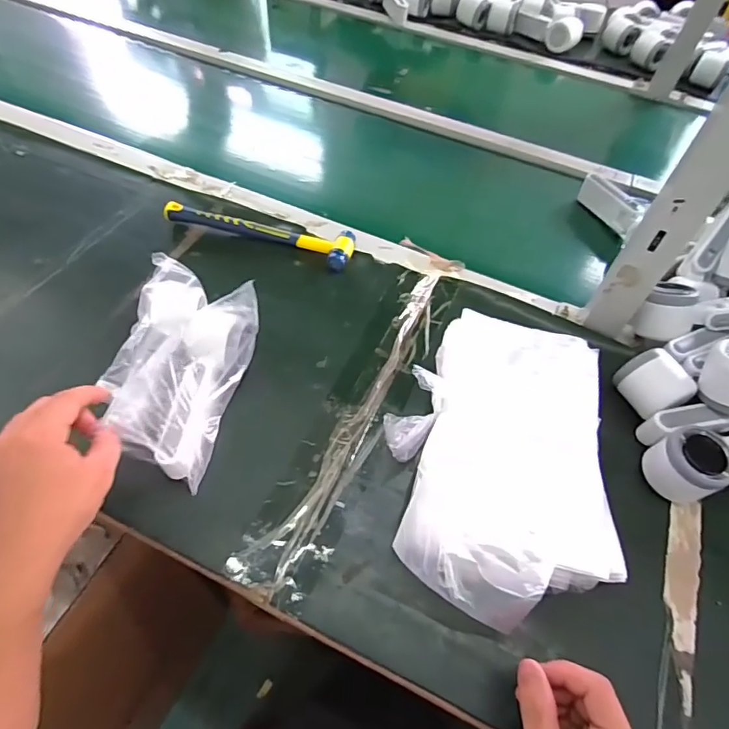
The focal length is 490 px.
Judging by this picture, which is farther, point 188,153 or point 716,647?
point 188,153

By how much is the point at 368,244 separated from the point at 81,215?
1.248 ft

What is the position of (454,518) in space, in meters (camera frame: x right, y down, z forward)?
(0.071, 0.122, 0.385)

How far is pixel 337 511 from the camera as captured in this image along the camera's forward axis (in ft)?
1.408

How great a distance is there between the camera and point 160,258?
490 millimetres

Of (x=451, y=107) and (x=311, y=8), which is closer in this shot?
(x=311, y=8)

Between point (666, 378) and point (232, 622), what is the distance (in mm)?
901

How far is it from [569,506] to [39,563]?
39.9cm

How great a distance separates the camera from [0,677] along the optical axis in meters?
0.303

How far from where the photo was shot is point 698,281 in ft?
1.854

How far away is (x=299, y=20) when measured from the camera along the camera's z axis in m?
1.127

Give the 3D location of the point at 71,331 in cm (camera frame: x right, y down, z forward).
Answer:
(-34.3, -3.8, 56.9)

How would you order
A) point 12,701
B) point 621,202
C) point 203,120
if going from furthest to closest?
point 203,120 > point 621,202 > point 12,701

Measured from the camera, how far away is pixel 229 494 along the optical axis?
53.3cm

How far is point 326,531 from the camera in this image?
41.9 cm

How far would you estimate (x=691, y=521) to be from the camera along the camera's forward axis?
1.485 feet

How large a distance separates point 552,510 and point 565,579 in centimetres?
5.4

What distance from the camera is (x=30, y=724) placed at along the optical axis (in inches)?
12.63

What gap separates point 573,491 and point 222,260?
465 millimetres

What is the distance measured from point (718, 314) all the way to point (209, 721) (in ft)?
3.550

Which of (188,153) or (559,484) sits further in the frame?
(188,153)

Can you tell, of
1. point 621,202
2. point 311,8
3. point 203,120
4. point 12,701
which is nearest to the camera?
point 12,701

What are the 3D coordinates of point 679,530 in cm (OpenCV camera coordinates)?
(28.9, 15.3, 44.7)
